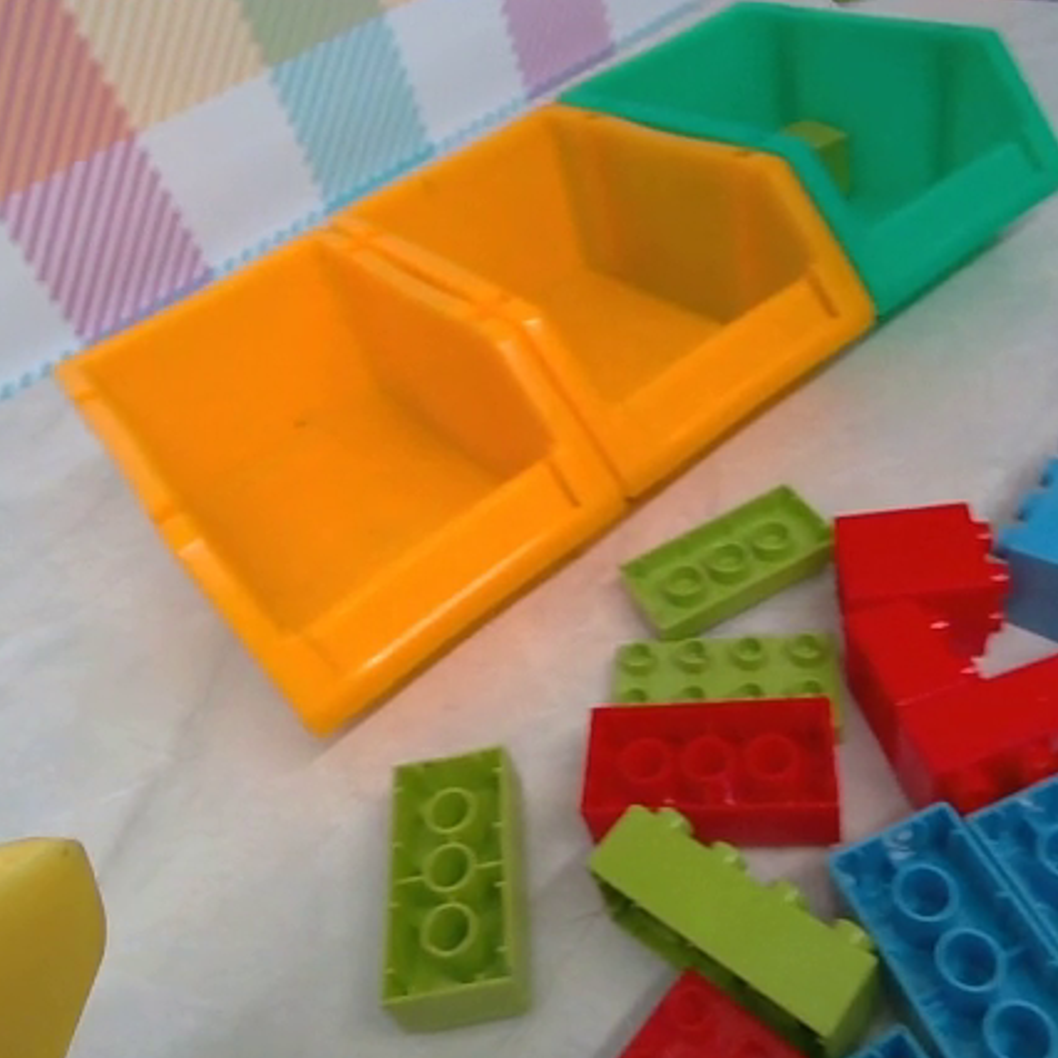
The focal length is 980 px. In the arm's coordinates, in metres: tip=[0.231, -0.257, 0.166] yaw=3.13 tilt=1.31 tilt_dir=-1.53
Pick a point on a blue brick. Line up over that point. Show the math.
Blue brick: pixel (992, 997)
Going straight down, the gripper lands: below the picture
Gap right in the picture ≈ 0.058 m
Gap up in the picture ≈ 0.036 m
Picture right, in the arm's axes = (cos(yaw), sin(yaw)) = (cos(3.13), sin(3.13)) = (-1.000, 0.012)
Picture up, in the arm's axes = (-sin(yaw), cos(yaw)) = (-0.012, -1.000)
Move = gap right * picture right + gap up * picture up = 0.058 * (-1.000, 0.012) + 0.036 * (-0.012, -1.000) = (-0.058, -0.035) m
Goal = tip + move = (0.231, -0.257) + (-0.058, -0.035) = (0.173, -0.292) m
Distance to move = sqrt((-0.058)^2 + (-0.035)^2) = 0.068 m
Lined up before the move (within 0.02 m)? 0.068 >= 0.02, so no
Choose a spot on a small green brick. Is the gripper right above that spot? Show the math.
Small green brick: pixel (766, 545)
Going straight down, the gripper lands: below the picture
Gap right in the picture ≈ 0.034 m
Gap up in the picture ≈ 0.184 m
Picture right, in the arm's axes = (cos(yaw), sin(yaw)) = (cos(3.13), sin(3.13)) = (-1.000, 0.012)
Picture up, in the arm's axes = (-sin(yaw), cos(yaw)) = (-0.012, -1.000)
Move = gap right * picture right + gap up * picture up = 0.034 * (-1.000, 0.012) + 0.184 * (-0.012, -1.000) = (-0.036, -0.184) m
Goal = tip + move = (0.231, -0.257) + (-0.036, -0.184) = (0.195, -0.441) m
Distance to move = sqrt((-0.036)^2 + (-0.184)^2) = 0.187 m
Lined up (within 0.02 m)? 0.187 >= 0.02, so no
